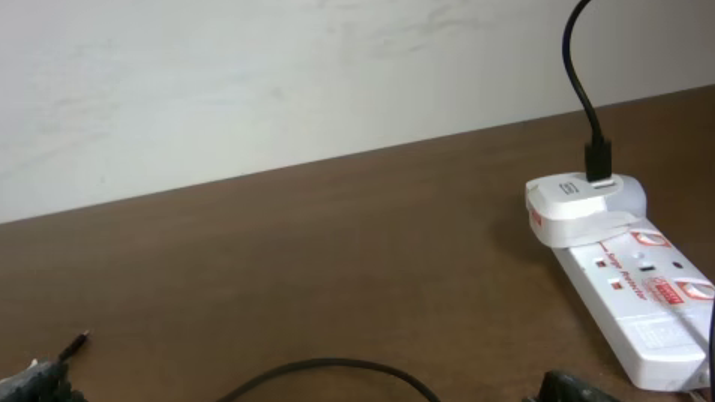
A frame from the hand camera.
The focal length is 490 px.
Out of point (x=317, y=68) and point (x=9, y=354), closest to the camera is point (x=9, y=354).
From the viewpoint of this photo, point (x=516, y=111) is 0.614m away.
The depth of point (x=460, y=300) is 0.360m.
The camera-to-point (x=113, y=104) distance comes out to 0.588m.
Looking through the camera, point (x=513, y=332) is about 0.326m away.
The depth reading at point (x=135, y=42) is 0.555m.
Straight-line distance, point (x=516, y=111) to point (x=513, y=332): 0.358m.
